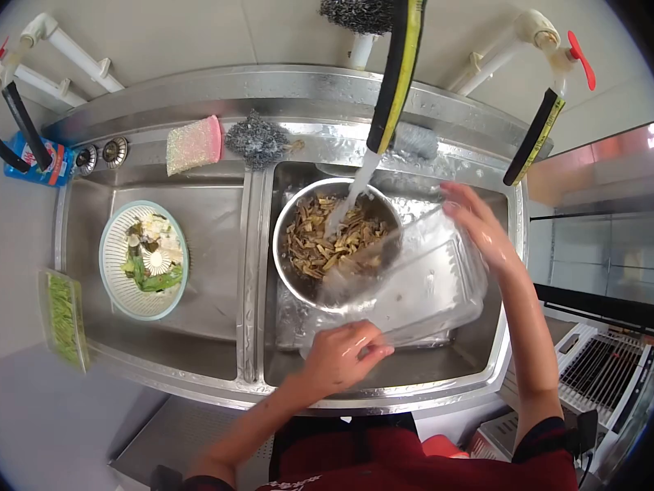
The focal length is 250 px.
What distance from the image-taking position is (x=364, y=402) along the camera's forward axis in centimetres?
41.5

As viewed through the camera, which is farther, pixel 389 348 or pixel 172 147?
pixel 172 147

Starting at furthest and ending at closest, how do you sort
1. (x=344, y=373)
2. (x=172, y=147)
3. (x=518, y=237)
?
1. (x=518, y=237)
2. (x=172, y=147)
3. (x=344, y=373)

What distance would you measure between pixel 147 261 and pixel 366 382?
641 millimetres

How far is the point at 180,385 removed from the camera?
1.276 feet

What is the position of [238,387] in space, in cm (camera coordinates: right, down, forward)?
(-16.2, 27.0, 39.8)

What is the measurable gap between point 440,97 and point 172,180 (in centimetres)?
62.4

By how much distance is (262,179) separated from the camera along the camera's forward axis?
1.307ft

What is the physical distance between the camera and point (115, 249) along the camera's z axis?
50.6 cm

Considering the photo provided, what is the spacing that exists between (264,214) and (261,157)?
9.3 centimetres

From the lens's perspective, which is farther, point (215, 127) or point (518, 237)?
point (518, 237)

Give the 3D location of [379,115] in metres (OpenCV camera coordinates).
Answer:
(0.044, -0.104, 0.181)

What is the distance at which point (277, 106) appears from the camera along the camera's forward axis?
36.3 centimetres

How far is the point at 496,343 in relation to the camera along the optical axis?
44.9cm

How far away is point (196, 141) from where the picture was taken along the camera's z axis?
371 mm

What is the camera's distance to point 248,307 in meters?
0.40

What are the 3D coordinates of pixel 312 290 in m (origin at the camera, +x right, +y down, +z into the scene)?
(-0.034, 0.104, 0.583)

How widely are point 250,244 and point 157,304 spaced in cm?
36.5

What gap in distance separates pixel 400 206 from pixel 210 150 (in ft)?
1.51

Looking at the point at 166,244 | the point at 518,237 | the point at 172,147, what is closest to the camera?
the point at 172,147

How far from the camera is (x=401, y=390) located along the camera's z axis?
0.43 m

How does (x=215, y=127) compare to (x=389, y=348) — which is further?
(x=215, y=127)

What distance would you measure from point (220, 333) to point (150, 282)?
0.24 metres
